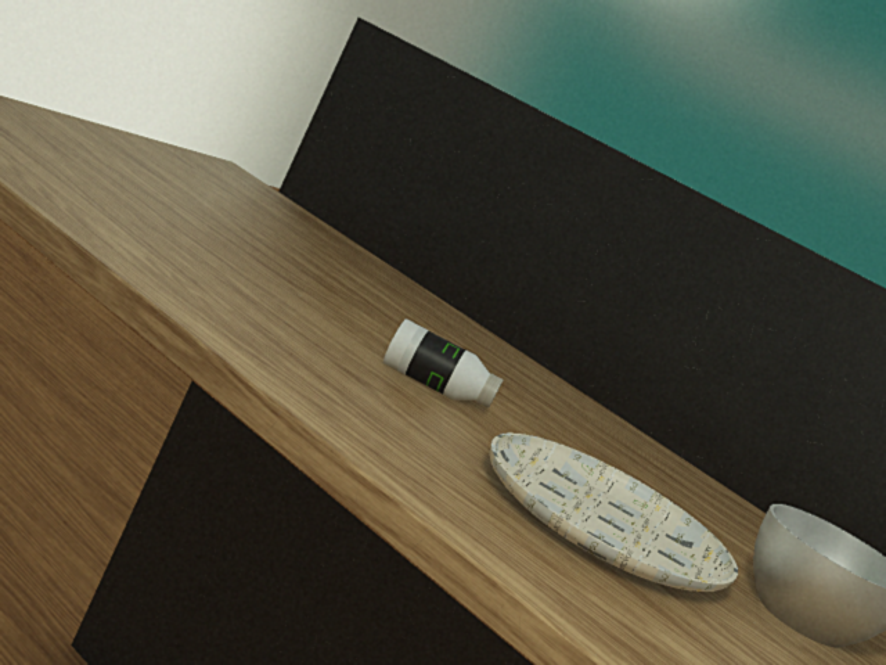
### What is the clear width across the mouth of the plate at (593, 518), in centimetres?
21.3cm

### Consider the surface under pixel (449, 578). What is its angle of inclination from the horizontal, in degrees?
90°

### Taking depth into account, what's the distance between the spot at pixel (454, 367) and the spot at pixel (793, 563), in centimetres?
34.5cm

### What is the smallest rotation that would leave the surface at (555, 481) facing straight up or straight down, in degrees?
0°

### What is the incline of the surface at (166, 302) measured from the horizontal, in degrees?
0°

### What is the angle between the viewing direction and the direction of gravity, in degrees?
78°

